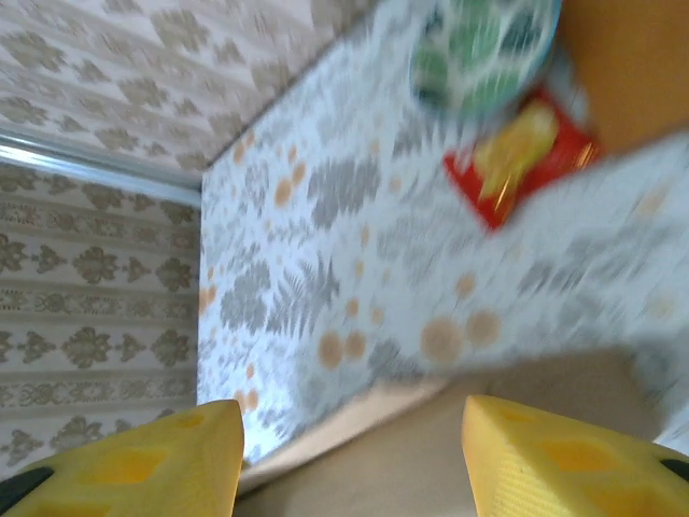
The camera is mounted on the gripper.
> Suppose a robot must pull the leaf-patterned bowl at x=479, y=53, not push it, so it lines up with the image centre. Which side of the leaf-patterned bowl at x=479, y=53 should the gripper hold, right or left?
left
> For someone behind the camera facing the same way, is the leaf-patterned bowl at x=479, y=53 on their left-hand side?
no
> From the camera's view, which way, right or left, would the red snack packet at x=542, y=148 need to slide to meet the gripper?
left
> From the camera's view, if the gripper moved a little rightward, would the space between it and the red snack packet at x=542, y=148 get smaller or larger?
smaller
